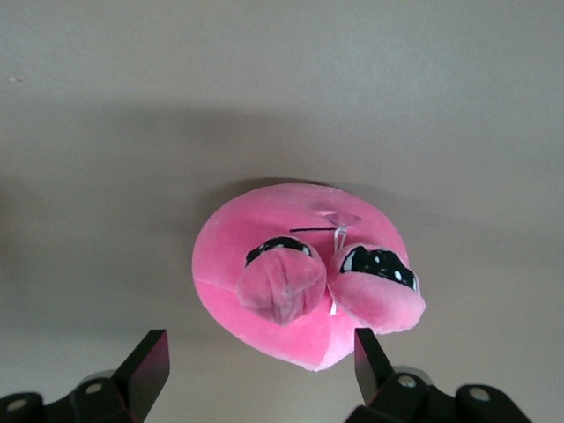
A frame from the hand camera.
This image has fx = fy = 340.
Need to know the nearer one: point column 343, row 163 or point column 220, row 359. Point column 343, row 163, I think.
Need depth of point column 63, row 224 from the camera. 14.1 inches from the camera.
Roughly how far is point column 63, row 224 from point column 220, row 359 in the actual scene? Roughly 9.2 inches in a straight line.
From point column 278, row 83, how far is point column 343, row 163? About 3.7 inches.
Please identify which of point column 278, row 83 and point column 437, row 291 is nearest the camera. The nearer one is point column 278, row 83.
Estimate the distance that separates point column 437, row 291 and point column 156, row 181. Roughly 12.6 inches.
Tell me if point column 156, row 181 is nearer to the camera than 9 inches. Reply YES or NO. NO
